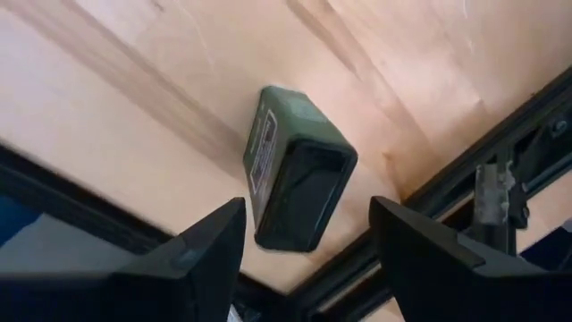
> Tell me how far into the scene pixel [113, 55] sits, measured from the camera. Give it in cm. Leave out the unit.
17.0
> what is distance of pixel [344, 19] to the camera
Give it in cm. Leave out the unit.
18.3
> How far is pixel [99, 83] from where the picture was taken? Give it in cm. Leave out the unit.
17.6
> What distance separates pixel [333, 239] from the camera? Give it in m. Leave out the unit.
0.278
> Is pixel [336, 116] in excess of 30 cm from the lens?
No.
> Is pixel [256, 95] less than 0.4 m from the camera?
Yes.
